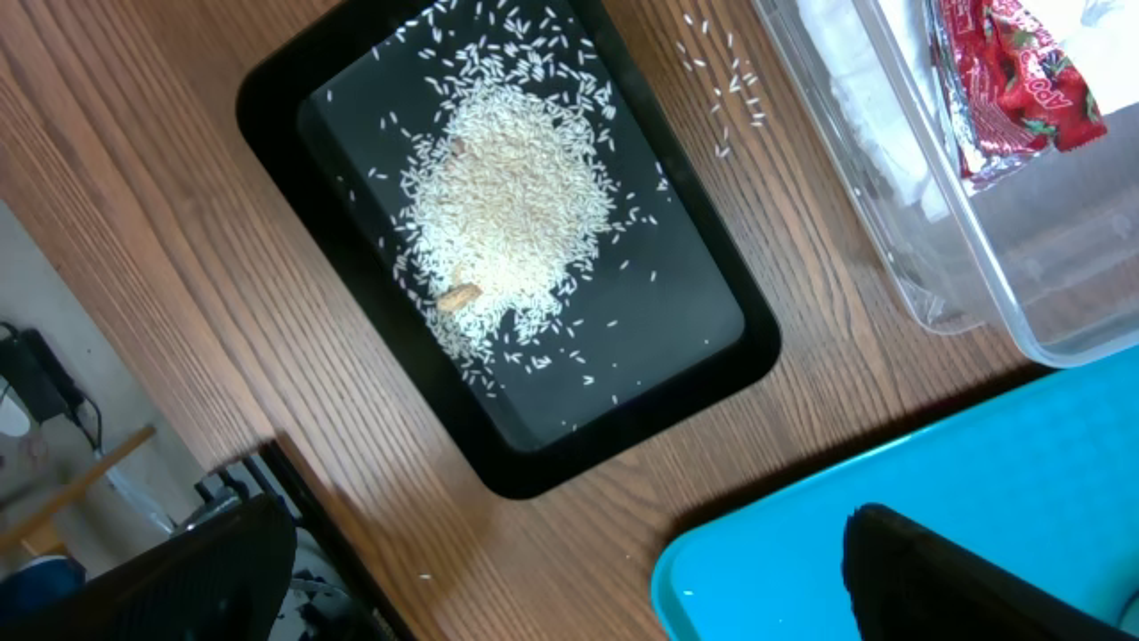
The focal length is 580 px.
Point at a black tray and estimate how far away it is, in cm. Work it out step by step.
Position in the image: (714, 339)
Edges: (356, 299), (667, 126)
Size in the image = sqrt((667 - 356)^2 + (299 - 126)^2) = 356 px
Real size: about 20.8 cm
Distance = focal length * real size / size in the image = 580 * 20.8 / 356 = 33.9 cm
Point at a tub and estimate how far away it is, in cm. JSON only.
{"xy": [997, 267], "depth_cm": 23.1}
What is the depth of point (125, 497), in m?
1.388
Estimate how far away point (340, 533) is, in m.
0.393
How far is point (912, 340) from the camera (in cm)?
34.1
